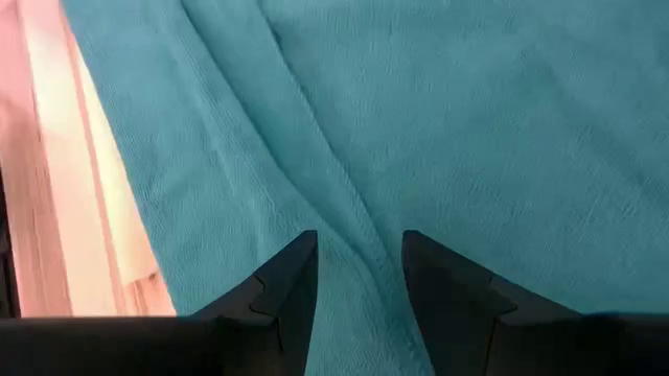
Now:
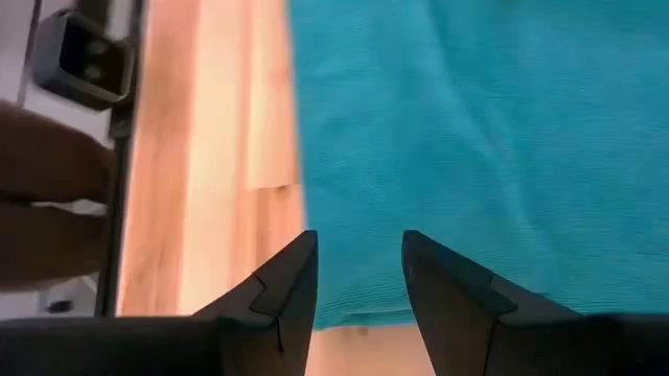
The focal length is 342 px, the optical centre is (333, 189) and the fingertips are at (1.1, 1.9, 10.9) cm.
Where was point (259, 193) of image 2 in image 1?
[133, 285]
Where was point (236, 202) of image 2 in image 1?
[116, 297]
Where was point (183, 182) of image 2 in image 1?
[67, 292]
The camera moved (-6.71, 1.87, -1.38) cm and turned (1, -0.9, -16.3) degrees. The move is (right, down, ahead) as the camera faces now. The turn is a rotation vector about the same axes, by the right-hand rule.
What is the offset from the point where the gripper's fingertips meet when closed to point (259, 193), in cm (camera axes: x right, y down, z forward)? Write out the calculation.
Match in image 1: (133, 285)
Lens distortion: small
Without the rotation = (133, 285) rotated by (-1, 0.9, 16.3) degrees = (120, 231)
Disparity in x = 120 - 259 = -139 px
Pixels from centre = 120 - 333 = -213 px
Depth = (focal length * move right - pixels from centre * move ahead) / disparity = (342 * (-6.71) - (-213) * (-1.38)) / (-139) = (-2294.82 - 293.94) / (-139) = -2588.76 / (-139) = 18.6 cm
Right of the camera = (x - centre x) * depth / focal length = (259 - 333) * 18.6 / 342 = -4.0 cm
Down from the camera = (y - centre y) * depth / focal length = (193 - 189) * 18.6 / 342 = 0.2 cm
From the fingertips = (right, down, depth) - fingertips = (-4.0, 0.2, 18.6) - (1.1, 1.9, 10.9) = (-5.1, -1.7, 7.7) cm
Between the fingers? no
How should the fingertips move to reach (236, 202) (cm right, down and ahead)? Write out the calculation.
Match in image 1: (116, 297)
Lens distortion: small
Without the rotation = (116, 297) rotated by (-1, 0.9, 16.3) degrees = (100, 238)
Disparity in x = 100 - 236 = -136 px
Pixels from centre = 100 - 333 = -233 px
Depth = (focal length * move right - pixels from centre * move ahead) / disparity = (342 * (-6.71) - (-233) * (-1.38)) / (-136) = (-2294.82 - 321.54) / (-136) = -2616.36 / (-136) = 19.2 cm
Right of the camera = (x - centre x) * depth / focal length = (236 - 333) * 19.2 / 342 = -5.4 cm
Down from the camera = (y - centre y) * depth / focal length = (202 - 189) * 19.2 / 342 = 0.7 cm
From the fingertips = (right, down, depth) - fingertips = (-5.4, 0.7, 19.2) - (1.1, 1.9, 10.9) = (-6.5, -1.2, 8.3) cm
Between the fingers? no
